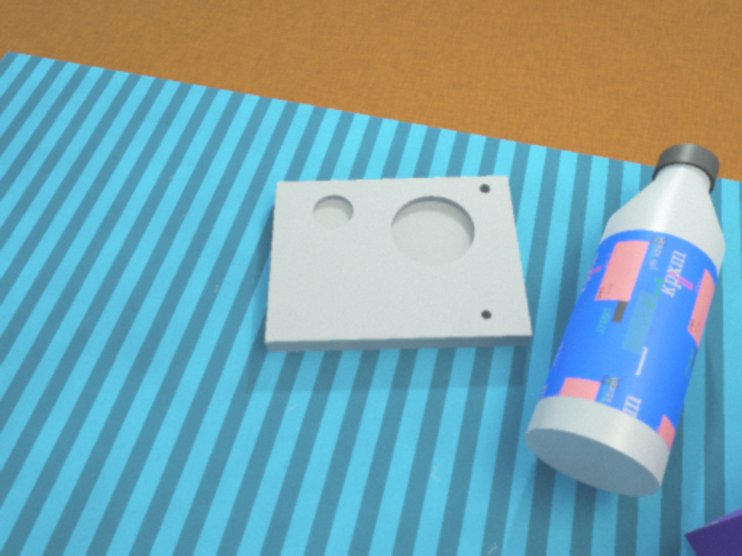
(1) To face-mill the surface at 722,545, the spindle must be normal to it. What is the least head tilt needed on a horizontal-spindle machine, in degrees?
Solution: About 0 degrees.
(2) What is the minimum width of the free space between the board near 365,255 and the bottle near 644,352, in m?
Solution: About 0.015 m.
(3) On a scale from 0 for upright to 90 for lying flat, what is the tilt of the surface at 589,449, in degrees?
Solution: About 0 degrees.
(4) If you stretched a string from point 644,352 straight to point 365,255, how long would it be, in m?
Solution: About 0.142 m.
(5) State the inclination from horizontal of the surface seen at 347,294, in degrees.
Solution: About 0 degrees.
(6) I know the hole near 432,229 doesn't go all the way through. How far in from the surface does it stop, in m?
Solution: About 0.005 m.
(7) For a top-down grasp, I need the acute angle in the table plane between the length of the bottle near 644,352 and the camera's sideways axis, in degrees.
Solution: About 63 degrees.
